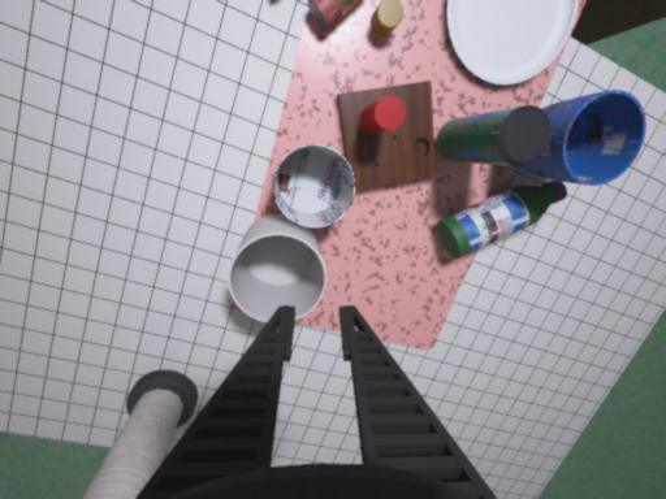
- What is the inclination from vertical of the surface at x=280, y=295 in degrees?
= 0
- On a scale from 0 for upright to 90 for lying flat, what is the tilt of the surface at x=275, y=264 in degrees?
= 90
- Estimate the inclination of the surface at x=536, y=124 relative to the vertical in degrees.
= 90
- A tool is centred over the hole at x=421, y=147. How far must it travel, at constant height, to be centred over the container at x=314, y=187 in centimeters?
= 14
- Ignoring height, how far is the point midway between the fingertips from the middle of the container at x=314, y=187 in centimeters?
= 3
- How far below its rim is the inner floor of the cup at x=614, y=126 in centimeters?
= 12
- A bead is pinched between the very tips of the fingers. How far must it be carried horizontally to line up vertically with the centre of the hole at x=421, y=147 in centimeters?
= 17
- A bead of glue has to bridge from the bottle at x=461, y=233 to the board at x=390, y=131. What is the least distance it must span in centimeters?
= 5
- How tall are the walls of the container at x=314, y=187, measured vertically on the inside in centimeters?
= 7
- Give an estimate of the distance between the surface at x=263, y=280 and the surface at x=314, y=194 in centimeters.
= 13
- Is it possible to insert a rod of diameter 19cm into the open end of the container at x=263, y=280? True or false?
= false
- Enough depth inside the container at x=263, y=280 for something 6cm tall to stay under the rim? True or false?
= true
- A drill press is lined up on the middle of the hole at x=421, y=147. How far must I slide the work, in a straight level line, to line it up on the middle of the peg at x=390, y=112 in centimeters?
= 7
